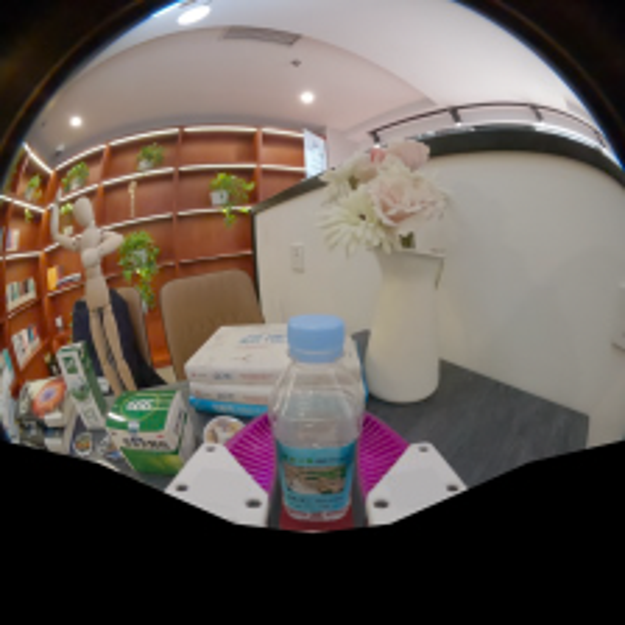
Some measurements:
What's the depth of the green-and-white carton at pixel x=146, y=419 in this frame? (Unit: centimetres)

17.8 centimetres

Estimate how far the green-and-white carton at pixel x=146, y=419 lies from the spot at pixel x=216, y=294 in the physical scene. (Unit: centimetres)

74.9 centimetres

distance from camera to the spot at pixel x=188, y=138? (Unit: centimetres)

160.4 centimetres

What's the length of the vector from the spot at pixel x=188, y=138 to the spot at pixel x=174, y=216? (Unit: centimetres)

82.3 centimetres

The spot at pixel x=216, y=294 closer than the spot at pixel x=174, y=216? (yes/no)

yes

